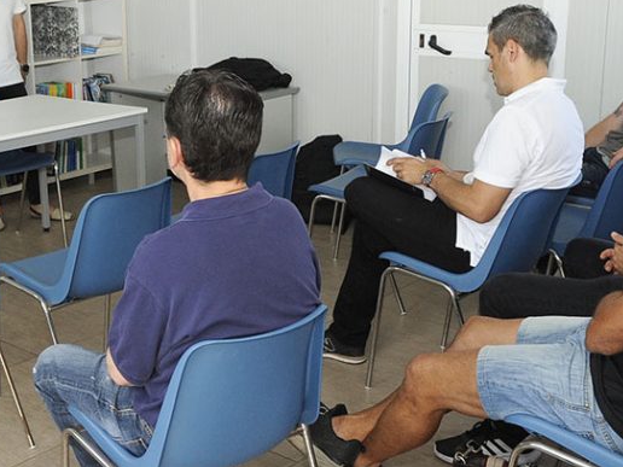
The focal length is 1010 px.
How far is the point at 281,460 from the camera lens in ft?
10.4

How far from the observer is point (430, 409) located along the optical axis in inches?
106

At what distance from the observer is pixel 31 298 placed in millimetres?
4492

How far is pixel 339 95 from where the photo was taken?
5.83m

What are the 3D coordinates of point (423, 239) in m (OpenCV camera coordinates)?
(0.38, 0.02, 3.53)

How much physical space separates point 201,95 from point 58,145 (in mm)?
4084

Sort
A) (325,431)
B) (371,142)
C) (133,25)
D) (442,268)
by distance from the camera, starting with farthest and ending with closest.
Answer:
(133,25) > (371,142) > (442,268) > (325,431)

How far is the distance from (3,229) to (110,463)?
3.56m

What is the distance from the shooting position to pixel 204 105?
2.18 m

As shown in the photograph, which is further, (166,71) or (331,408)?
(166,71)

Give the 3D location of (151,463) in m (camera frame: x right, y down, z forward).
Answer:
(-0.34, 0.49, 2.18)

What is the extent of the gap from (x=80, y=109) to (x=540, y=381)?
3.04m

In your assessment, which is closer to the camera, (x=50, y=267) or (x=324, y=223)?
(x=50, y=267)

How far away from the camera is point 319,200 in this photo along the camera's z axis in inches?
225

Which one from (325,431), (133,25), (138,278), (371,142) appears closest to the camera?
(138,278)

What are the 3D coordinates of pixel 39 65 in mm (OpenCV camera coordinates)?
(-1700, -1047, 6223)

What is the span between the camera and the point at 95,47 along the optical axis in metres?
6.53

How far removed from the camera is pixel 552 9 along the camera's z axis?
4.95 meters

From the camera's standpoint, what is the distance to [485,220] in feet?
11.0

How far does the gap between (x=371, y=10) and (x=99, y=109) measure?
166 cm

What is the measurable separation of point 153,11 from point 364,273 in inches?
134

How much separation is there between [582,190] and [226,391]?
8.90 ft
